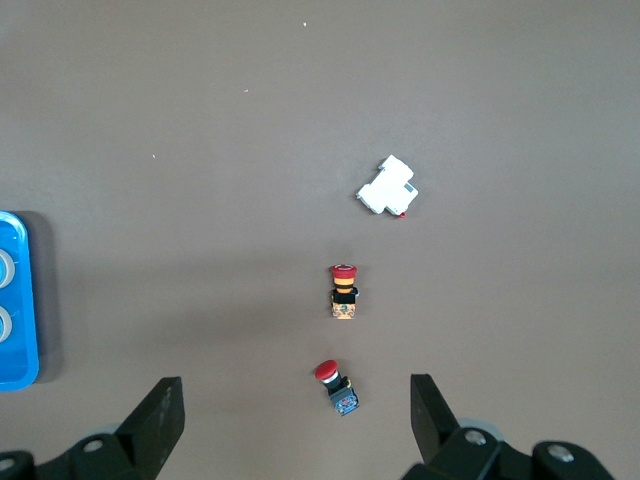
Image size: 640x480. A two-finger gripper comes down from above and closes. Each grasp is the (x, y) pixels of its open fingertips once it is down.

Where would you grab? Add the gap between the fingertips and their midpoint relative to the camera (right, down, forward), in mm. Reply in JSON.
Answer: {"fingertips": [[325, 290], [363, 289]], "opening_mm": 58, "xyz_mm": [33, 74, 590]}

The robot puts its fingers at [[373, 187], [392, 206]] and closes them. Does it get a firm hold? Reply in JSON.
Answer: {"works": false, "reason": "too_narrow"}

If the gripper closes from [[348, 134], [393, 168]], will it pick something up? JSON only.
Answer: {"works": false, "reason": "finger_hits_object"}

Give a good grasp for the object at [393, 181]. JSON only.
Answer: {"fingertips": [[368, 172], [410, 210]]}

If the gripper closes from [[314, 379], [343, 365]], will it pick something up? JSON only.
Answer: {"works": true}

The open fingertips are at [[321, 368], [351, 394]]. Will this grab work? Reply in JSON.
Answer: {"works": false, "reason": "too_narrow"}

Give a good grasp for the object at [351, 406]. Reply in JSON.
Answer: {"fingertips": [[322, 393], [353, 374]]}

